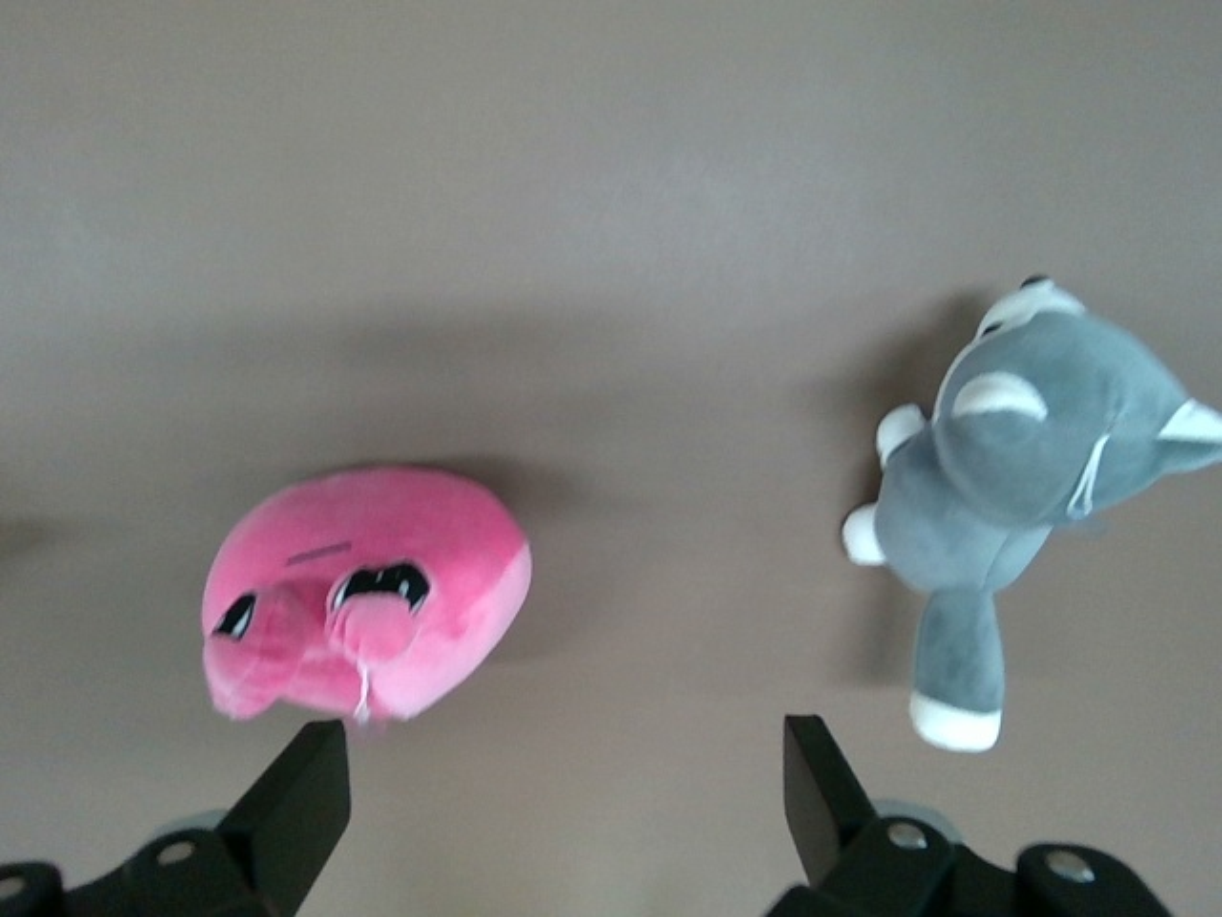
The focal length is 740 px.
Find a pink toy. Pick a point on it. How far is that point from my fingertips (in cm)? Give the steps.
Where the fingertips would meet: at (566, 730), depth ≈ 16.4 cm
Pink toy: at (363, 591), depth ≈ 33.6 cm
Ahead = object depth − fingertip depth = 33.6 − 16.4 = 17.2 cm
Right of the fingertips ≈ -10.4 cm
Down from the fingertips ≈ -0.1 cm
Straight-line distance = √(ahead² + right² + down²) = √(17.2² + (-10.4)² + (-0.1)²) = 20.1 cm
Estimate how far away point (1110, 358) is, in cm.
35.3
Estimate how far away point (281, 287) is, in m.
0.470
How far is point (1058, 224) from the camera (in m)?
0.470
